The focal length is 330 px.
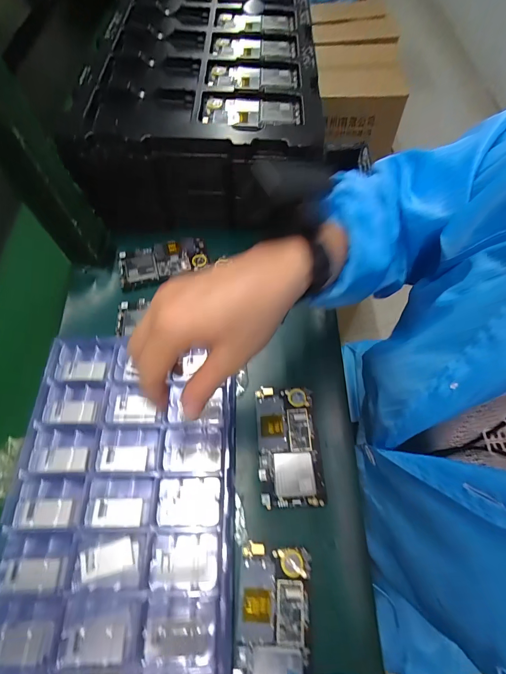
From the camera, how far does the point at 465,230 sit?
0.794 feet

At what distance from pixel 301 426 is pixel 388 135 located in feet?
4.454

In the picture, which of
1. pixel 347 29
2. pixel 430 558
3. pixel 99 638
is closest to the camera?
pixel 430 558

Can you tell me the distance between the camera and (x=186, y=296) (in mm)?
193

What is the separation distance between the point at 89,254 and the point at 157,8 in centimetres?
45.0

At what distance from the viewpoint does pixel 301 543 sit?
0.321m

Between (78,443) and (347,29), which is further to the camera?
(347,29)

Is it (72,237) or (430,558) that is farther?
(72,237)

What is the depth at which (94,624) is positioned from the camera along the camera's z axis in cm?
27.1

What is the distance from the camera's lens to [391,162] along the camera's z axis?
0.296 meters

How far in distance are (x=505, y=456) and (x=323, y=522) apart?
19.3 centimetres

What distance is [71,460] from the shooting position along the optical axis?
12.82 inches

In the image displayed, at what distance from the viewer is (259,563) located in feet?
1.026

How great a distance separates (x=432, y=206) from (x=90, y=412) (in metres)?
0.374

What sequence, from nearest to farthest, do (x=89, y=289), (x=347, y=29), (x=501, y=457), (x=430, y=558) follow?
(x=501, y=457)
(x=430, y=558)
(x=89, y=289)
(x=347, y=29)

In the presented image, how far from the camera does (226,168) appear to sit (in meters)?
0.417

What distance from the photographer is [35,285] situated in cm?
50.9

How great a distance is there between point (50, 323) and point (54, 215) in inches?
8.92

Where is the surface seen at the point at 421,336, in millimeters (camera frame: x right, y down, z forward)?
(128, -1, 251)

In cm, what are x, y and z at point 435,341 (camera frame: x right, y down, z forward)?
(13.1, 0.4, 23.7)

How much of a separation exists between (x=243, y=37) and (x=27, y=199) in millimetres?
414

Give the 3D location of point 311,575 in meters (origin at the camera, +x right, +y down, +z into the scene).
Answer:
(0.055, 0.225, 0.312)
